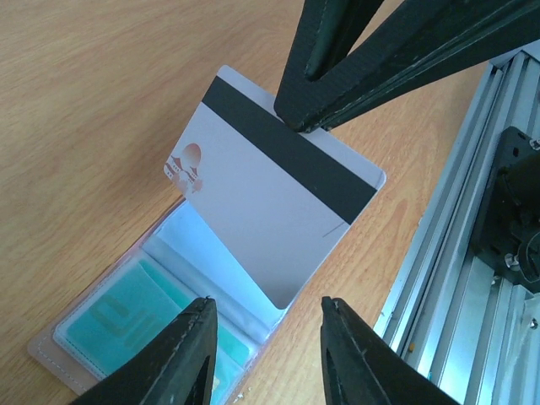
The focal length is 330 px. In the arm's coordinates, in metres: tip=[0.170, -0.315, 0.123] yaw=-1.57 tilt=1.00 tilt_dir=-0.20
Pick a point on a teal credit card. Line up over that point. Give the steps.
Teal credit card: at (139, 299)
Spot straight below the gripper: (212, 350)
Offset right in the image ≈ -0.044 m
Offset up in the image ≈ 0.024 m
Image right, in the arm's axes = (cos(yaw), sin(yaw)) = (cos(-1.57), sin(-1.57)) = (0.001, -1.000)
Image up, in the arm's axes = (-sin(yaw), cos(yaw)) = (1.000, 0.001)
Move = offset right · image right + offset up · image up = -0.044 · (0.001, -1.000) + 0.024 · (1.000, 0.001) = (0.024, 0.044) m
New position = tip + move = (0.170, -0.315) + (0.024, 0.044) = (0.194, -0.271) m
Distance to move = √(0.024² + 0.044²) = 0.050 m
Already lined up (within 0.02 m)? 0.050 ≥ 0.02, so no
